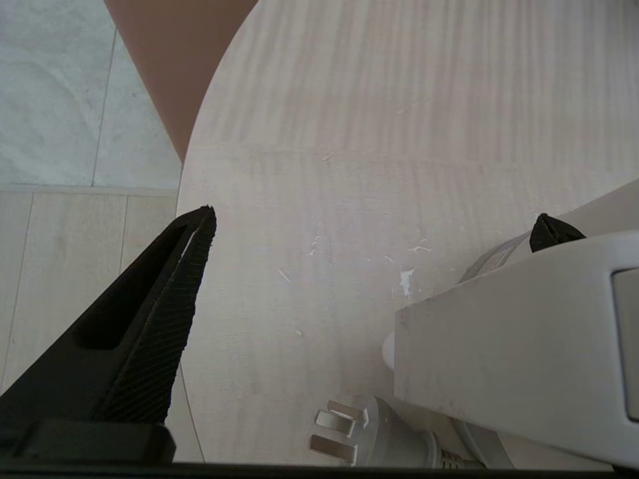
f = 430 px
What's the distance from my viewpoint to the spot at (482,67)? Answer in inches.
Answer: Approx. 11 in.
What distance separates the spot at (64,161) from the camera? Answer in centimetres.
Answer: Approx. 105 cm.
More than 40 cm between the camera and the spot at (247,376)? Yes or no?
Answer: No.
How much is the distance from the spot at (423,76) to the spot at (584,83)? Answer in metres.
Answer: Approx. 0.11 m.
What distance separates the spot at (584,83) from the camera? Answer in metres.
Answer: Approx. 0.28 m.
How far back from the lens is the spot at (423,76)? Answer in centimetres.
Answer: Approx. 26 cm.
